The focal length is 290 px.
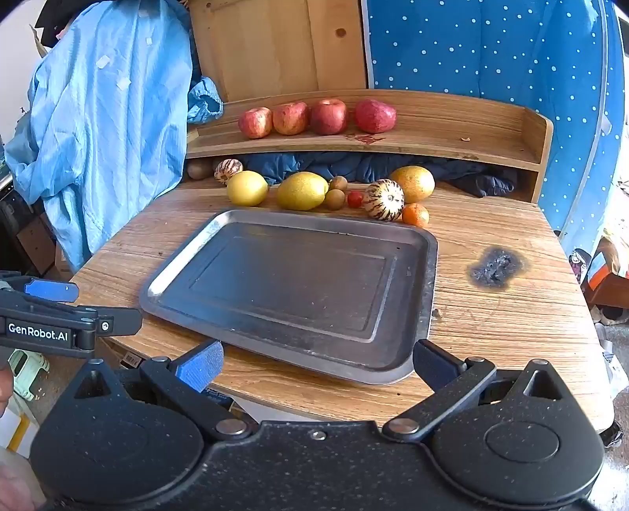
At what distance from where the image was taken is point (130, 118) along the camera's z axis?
0.406 metres

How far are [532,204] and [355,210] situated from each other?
10.76 inches

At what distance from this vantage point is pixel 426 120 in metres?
0.427

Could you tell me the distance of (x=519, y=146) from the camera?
36.0 centimetres

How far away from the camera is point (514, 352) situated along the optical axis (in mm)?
181

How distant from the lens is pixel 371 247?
30.6cm

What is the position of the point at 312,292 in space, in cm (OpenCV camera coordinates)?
(-0.5, 2.0, 26.4)

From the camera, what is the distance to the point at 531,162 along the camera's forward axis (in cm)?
32.0

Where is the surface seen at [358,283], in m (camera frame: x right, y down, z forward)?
(0.037, 0.012, 0.267)

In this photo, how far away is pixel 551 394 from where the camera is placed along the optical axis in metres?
0.063

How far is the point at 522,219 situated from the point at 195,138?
652mm

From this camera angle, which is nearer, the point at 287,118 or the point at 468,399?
the point at 468,399

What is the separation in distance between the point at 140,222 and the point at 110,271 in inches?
5.34

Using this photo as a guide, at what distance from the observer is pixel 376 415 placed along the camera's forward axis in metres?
0.168

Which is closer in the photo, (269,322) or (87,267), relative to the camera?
(269,322)

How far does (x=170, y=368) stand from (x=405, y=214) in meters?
0.296

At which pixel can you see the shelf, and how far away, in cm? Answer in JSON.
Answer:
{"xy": [433, 146], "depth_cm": 37.6}

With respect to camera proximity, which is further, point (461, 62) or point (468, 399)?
point (461, 62)
